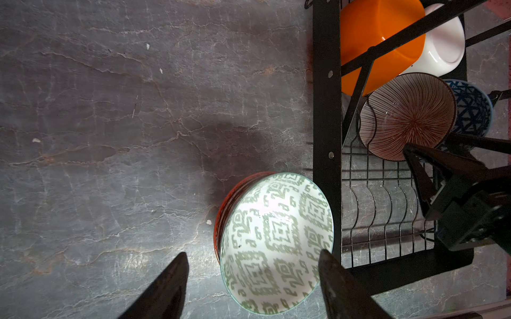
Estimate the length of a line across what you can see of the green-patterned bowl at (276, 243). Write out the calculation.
Real span ≈ 11.8 cm
Edges: (213, 243), (333, 243)
Span in pixels = 333 - 213 = 120 px
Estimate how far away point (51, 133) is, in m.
0.179
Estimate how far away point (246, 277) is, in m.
0.174
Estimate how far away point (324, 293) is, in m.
0.089
